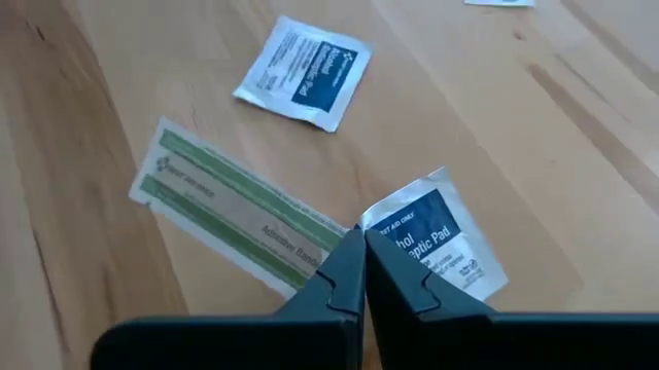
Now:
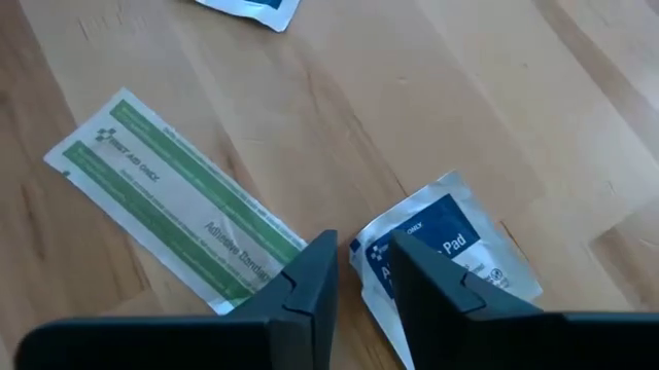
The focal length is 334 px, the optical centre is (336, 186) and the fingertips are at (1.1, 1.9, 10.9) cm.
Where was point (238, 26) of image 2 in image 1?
[295, 128]
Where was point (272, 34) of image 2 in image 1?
[324, 135]
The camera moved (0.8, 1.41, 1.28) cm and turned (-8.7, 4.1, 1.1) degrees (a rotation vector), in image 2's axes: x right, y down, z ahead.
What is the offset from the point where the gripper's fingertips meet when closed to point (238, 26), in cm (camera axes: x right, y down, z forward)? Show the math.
Same point in image 1: (295, 128)
Lens distortion: small
With the camera's turn undone = (295, 128) rotated by (8.7, -4.1, -1.1) degrees = (267, 74)
Disparity in y = 74 − 26 = 48 px
Pixels from centre = 74 − 186 = -112 px
Depth = (focal length × move down − pixels from centre × move ahead) ÷ disparity = (334 × 1.41 − (-112) × 1.28) ÷ 48 = (470.94 − (-143.36)) ÷ 48 = 614.3 ÷ 48 = 12.8 cm
Right of the camera = (x − centre x) × depth ÷ focal length = (238 − 336) × 12.8 ÷ 334 = -3.8 cm
Down from the camera = (y − centre y) × depth ÷ focal length = (26 − 186) × 12.8 ÷ 334 = -6.1 cm
Offset = (right, down, depth) − fingertips = (-3.8, -6.1, 12.8) − (1.1, 1.9, 10.9) = (-4.9, -8.0, 1.9) cm
If I closed now, would that point be between the fingertips? no
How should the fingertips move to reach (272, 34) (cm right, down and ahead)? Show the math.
Same point in image 1: (324, 135)
Lens distortion: small
With the camera's turn undone = (324, 135) rotated by (8.7, -4.1, -1.1) degrees = (298, 81)
Disparity in y = 81 − 34 = 47 px
Pixels from centre = 81 − 186 = -105 px
Depth = (focal length × move down − pixels from centre × move ahead) ÷ disparity = (334 × 1.41 − (-105) × 1.28) ÷ 47 = (470.94 − (-134.4)) ÷ 47 = 605.34 ÷ 47 = 12.9 cm
Right of the camera = (x − centre x) × depth ÷ focal length = (272 − 336) × 12.9 ÷ 334 = -2.5 cm
Down from the camera = (y − centre y) × depth ÷ focal length = (34 − 186) × 12.9 ÷ 334 = -5.9 cm
Offset = (right, down, depth) − fingertips = (-2.5, -5.9, 12.9) − (1.1, 1.9, 10.9) = (-3.6, -7.8, 2.0) cm
If I closed now, would that point be between the fingertips? no
